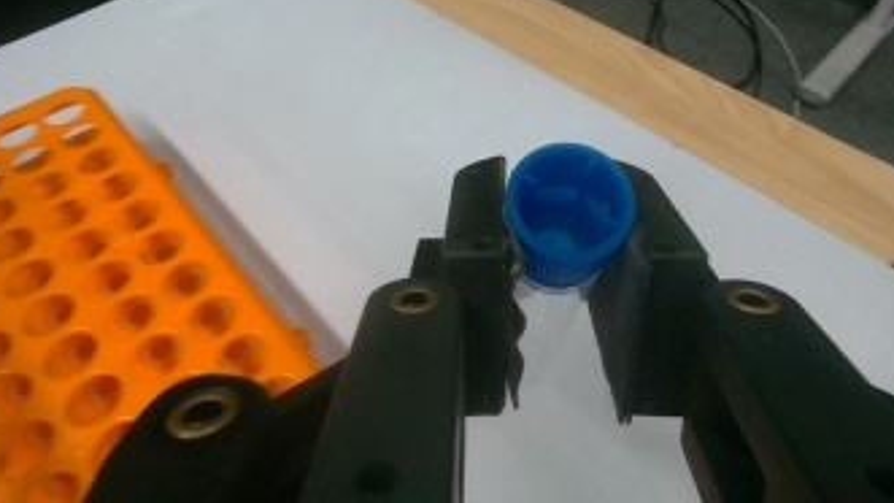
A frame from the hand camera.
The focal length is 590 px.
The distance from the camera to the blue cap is 9.4 cm.
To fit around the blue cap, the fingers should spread 1.8 cm.
